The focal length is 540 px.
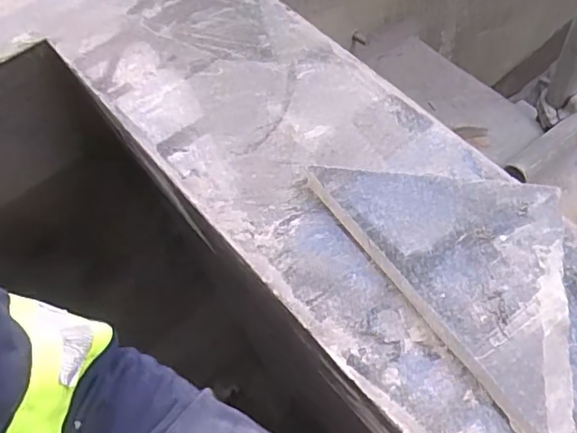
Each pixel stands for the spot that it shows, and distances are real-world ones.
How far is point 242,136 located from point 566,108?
0.675 m

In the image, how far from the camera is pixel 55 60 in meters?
0.552

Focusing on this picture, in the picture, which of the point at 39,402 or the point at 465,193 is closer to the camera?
the point at 39,402

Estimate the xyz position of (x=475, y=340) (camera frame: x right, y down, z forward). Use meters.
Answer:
(0.120, 0.079, 0.331)

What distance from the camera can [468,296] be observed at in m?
0.347

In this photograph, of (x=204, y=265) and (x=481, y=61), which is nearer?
(x=204, y=265)

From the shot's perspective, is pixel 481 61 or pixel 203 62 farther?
pixel 481 61

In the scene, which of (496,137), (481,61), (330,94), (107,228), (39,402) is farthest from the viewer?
(481,61)

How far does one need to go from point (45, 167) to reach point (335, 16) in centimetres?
50.8

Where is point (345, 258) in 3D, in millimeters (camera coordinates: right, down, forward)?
(44, 32, 397)

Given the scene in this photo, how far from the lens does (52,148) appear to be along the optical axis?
641 mm

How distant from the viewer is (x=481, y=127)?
0.925 metres

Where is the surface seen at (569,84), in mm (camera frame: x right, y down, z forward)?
(466, -219, 850)

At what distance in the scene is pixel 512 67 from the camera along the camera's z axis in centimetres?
149.9

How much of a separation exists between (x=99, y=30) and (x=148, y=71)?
0.073 metres

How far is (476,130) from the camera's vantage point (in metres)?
0.924

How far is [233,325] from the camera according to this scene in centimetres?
116.5

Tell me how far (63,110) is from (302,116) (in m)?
0.290

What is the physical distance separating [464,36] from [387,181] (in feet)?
3.125

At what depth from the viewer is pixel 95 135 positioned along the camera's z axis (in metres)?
0.654

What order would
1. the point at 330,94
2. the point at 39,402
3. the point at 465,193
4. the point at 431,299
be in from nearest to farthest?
the point at 39,402
the point at 431,299
the point at 465,193
the point at 330,94

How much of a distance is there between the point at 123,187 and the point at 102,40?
43.0cm

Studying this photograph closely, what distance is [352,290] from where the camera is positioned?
1.254ft
